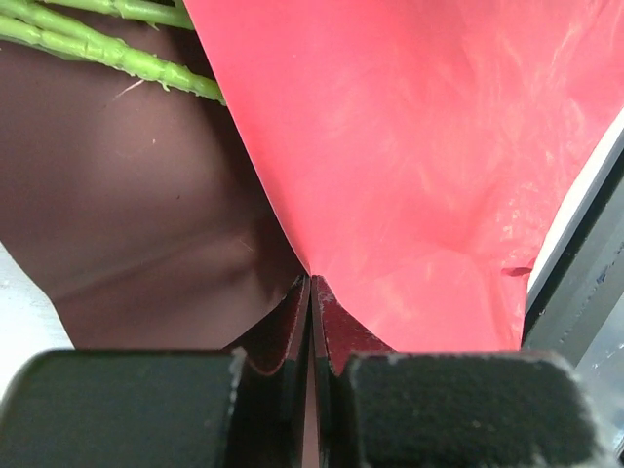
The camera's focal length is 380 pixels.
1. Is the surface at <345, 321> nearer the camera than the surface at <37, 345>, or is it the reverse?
surface at <345, 321>
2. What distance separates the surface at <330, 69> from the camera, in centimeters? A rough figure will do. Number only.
14
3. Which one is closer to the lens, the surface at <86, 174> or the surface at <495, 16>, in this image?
surface at <86, 174>
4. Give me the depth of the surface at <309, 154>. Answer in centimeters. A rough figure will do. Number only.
15
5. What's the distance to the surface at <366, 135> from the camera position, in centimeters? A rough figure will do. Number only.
16
